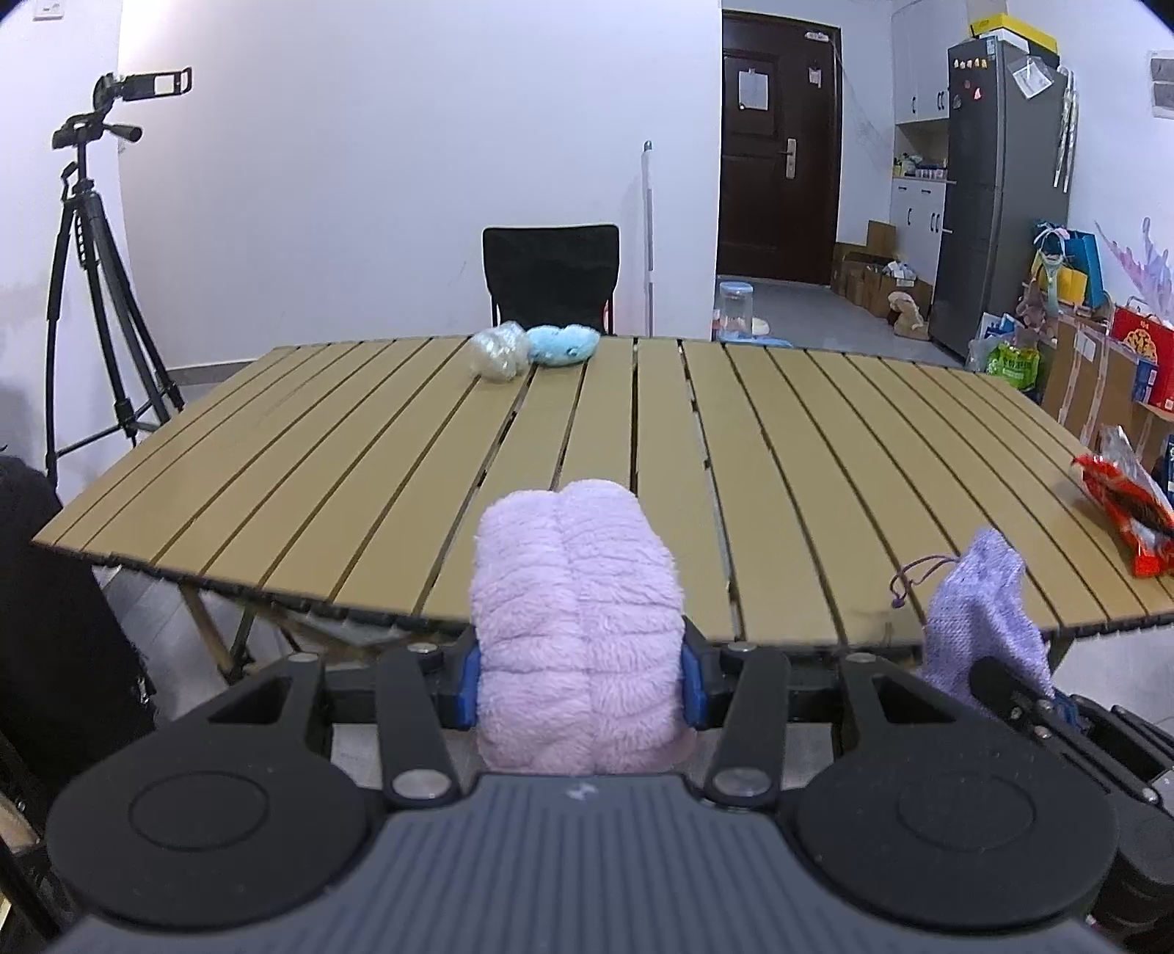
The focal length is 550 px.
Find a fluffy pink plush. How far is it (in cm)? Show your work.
Location: (577, 623)
Opposite edges: (475, 633), (684, 623)
Size in pixels = sqrt((684 - 475)**2 + (633 - 623)**2) = 209 px
True size ~ 4.7 cm
Distance = focal length * true size / size in pixels = 550 * 4.7 / 209 = 12.4 cm
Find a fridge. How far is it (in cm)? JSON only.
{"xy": [1002, 197], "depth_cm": 175.9}
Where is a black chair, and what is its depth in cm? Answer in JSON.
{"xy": [549, 276], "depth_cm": 137.0}
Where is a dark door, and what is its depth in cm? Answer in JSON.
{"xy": [778, 147], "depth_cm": 328.1}
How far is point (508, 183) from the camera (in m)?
1.67
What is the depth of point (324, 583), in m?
0.32
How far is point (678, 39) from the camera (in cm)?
133.3
